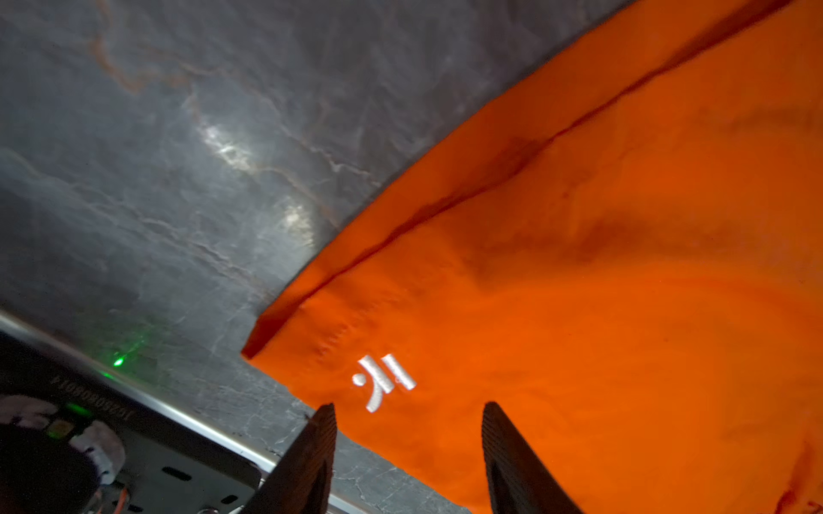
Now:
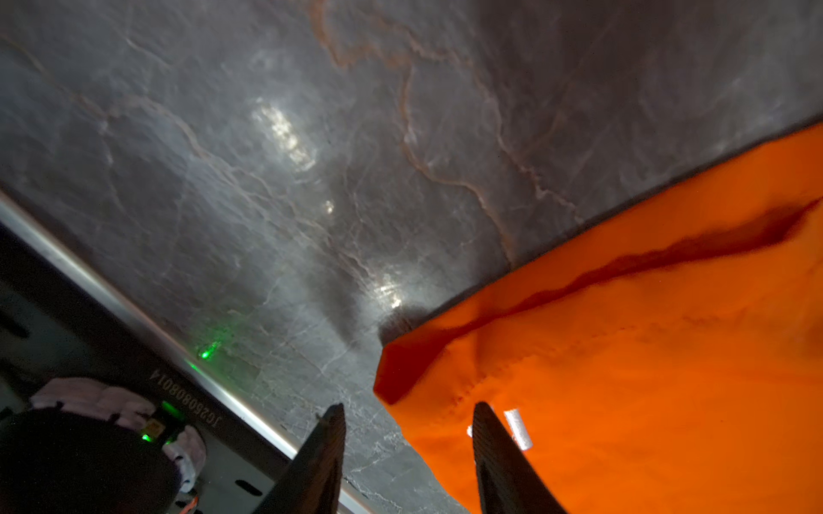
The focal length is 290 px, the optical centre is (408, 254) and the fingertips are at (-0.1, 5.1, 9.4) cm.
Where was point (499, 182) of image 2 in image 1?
[298, 163]
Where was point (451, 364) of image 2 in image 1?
[308, 320]
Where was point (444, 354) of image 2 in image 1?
[299, 313]
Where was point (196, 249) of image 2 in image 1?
[62, 260]
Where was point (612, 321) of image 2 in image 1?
[431, 261]
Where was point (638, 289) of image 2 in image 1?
[438, 231]
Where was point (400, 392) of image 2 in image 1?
[259, 349]
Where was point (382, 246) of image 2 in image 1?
[224, 231]
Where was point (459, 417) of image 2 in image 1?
[329, 366]
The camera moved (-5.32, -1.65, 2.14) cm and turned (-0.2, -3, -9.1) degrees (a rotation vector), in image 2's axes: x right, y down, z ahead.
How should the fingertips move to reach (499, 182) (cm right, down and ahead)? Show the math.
In image 1: (298, 163)
Lens distortion: small
Without the rotation = (298, 163) rotated by (0.2, 3, 9.1) degrees = (330, 149)
Shift in x = 330 - 499 = -169 px
Pixels from centre = 330 - 408 = -78 px
Depth = (focal length * move right - pixels from centre * move ahead) / shift = (290 * (-5.32) - (-78) * 2.14) / (-169) = (-1542.8 - (-166.92)) / (-169) = -1375.88 / (-169) = 8.1 cm
Right of the camera = (x - centre x) * depth / focal length = (499 - 408) * 8.1 / 290 = 2.5 cm
Down from the camera = (y - centre y) * depth / focal length = (182 - 254) * 8.1 / 290 = -2.0 cm
Offset = (right, down, depth) - fingertips = (2.5, -2.0, 8.1) - (-0.1, 5.1, 9.4) = (2.6, -7.1, -1.3) cm
Would closing now pinch that exact spot? no
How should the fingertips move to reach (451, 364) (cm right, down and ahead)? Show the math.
In image 1: (308, 320)
Lens distortion: small
Without the rotation = (308, 320) rotated by (0.2, 3, 9.1) degrees = (316, 303)
Shift in x = 316 - 451 = -135 px
Pixels from centre = 316 - 408 = -92 px
Depth = (focal length * move right - pixels from centre * move ahead) / shift = (290 * (-5.32) - (-92) * 2.14) / (-135) = (-1542.8 - (-196.88)) / (-135) = -1345.92 / (-135) = 10.0 cm
Right of the camera ~ 1.5 cm
Down from the camera ~ 3.5 cm
Offset = (right, down, depth) - fingertips = (1.5, 3.5, 10.0) - (-0.1, 5.1, 9.4) = (1.6, -1.6, 0.6) cm
Would closing now pinch that exact spot? maybe
